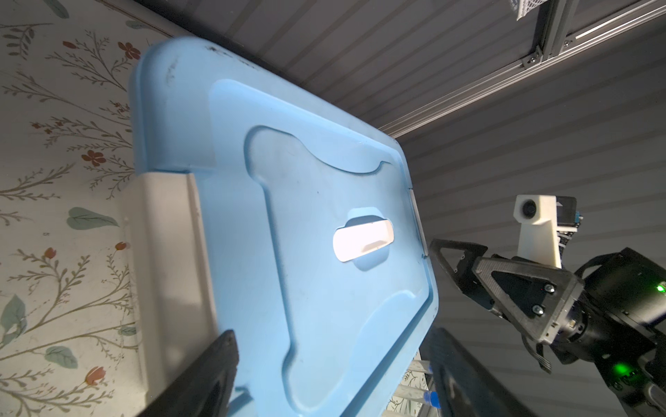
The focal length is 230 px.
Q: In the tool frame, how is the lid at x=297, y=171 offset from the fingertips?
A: Left: 24 millimeters / up: 34 millimeters / forward: 101 millimeters
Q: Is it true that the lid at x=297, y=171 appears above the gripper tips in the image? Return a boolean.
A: True
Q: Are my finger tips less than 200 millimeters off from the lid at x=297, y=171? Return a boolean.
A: True
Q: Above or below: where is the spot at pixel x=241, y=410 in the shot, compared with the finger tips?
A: Below
